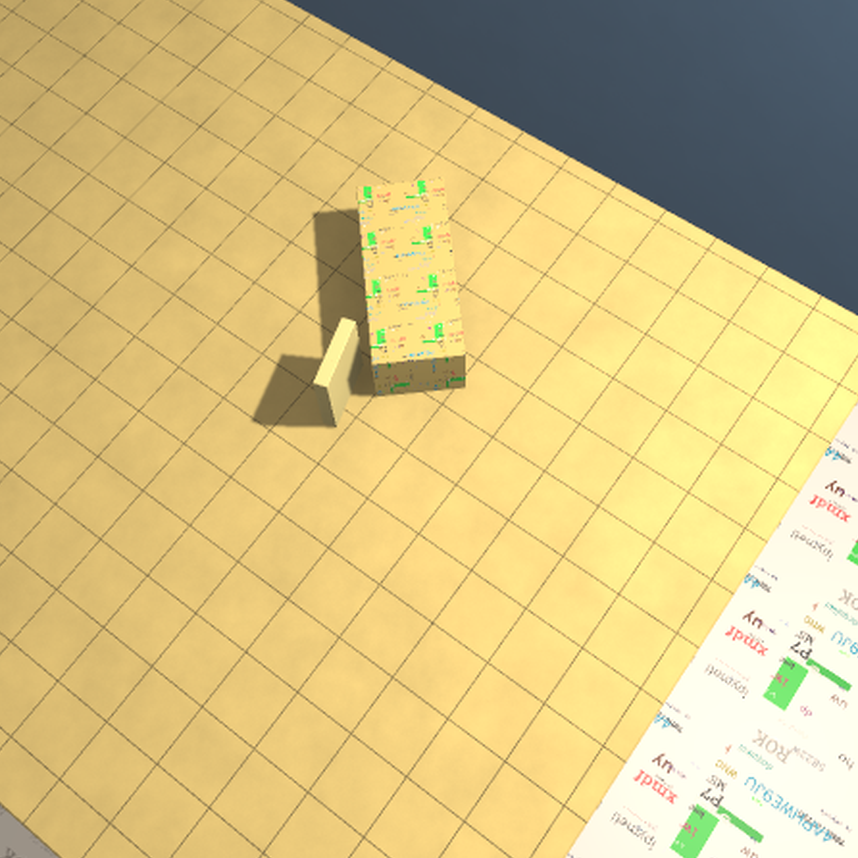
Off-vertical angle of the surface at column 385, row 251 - 90 deg
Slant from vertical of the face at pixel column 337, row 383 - 1 deg
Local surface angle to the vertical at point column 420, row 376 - 0 deg
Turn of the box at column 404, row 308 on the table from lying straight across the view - 84 deg
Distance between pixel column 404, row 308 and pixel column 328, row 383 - 4.4 in
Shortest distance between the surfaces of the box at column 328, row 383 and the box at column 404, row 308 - 0.4 in
